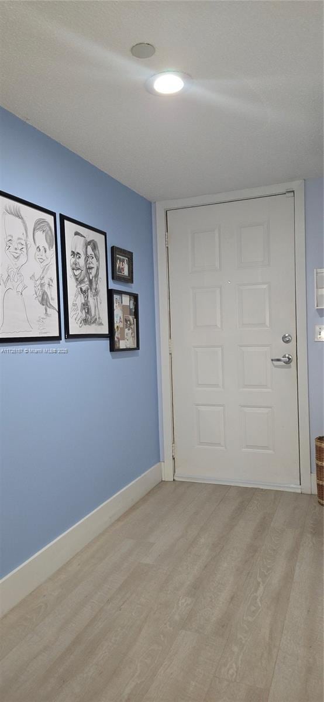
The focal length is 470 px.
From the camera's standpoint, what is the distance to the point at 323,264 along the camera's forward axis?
3264 millimetres

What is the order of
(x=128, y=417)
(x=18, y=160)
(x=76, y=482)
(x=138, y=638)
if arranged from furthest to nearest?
1. (x=128, y=417)
2. (x=76, y=482)
3. (x=18, y=160)
4. (x=138, y=638)

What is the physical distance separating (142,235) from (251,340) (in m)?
1.15

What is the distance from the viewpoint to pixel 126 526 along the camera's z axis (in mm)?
2873

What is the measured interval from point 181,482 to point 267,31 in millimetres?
3020

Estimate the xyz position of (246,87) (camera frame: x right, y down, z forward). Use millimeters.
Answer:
(368, -1149, 2031)

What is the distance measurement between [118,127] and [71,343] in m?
1.15

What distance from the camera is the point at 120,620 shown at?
196 cm

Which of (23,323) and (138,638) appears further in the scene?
(23,323)

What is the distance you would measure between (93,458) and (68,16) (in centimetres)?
216

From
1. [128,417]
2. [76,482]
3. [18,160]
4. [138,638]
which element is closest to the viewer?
[138,638]

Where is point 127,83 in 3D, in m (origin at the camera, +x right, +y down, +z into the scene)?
(-0.15, -1.12, 1.95)

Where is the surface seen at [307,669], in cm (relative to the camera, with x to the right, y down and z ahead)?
(52, 112, 164)

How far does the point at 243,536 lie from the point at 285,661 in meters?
1.00

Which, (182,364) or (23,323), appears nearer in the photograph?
(23,323)

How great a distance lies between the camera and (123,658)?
173 centimetres

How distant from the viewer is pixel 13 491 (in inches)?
83.0

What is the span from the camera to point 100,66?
1.82 meters

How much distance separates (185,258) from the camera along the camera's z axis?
366 cm

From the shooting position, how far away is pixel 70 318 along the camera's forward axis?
101 inches

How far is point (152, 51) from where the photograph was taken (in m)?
1.73

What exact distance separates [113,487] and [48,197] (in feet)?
5.92

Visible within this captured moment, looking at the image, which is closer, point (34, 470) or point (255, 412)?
point (34, 470)
